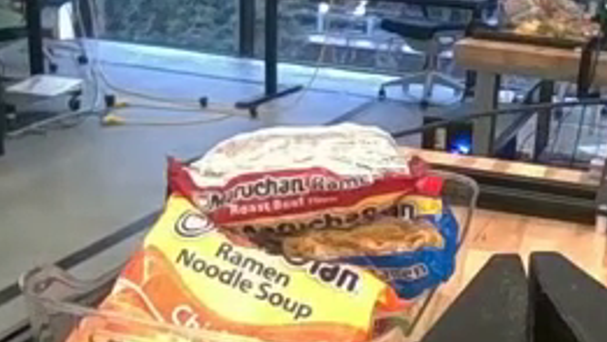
camera to the surface at column 101, row 161 distance pls
I need it in m. Leave out the unit.
3.80
Estimate the true distance between the surface at column 91, row 259 and the surface at column 410, row 291. I need it in m. Leave out the unit.
2.46
How far apart, point to point, are the surface at column 410, row 12 and the surface at column 98, row 66 (m)? Leave out the unit.
2.16
What's the range from the camera to the surface at column 8, row 171 (m)? Leave out the unit.
3.64
From the camera, how far is the surface at column 410, row 12 (m)? Leave out the unit.
4.61
Is the surface at column 91, row 259 less than 1 metre away from where the picture was taken?
no
